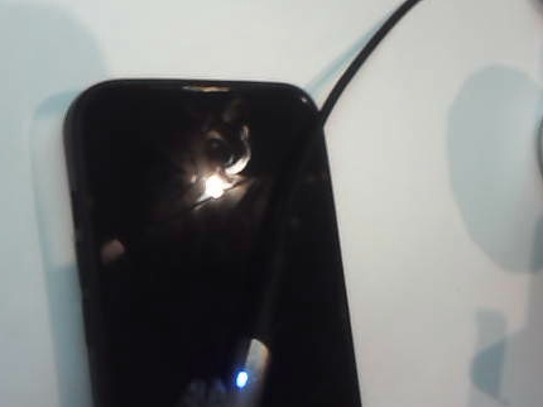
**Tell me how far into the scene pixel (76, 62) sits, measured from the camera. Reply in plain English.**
0.151 metres or so.

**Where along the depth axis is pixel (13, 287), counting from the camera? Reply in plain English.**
Roughly 0.137 metres from the viewpoint.

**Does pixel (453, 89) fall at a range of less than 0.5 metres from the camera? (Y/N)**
Y

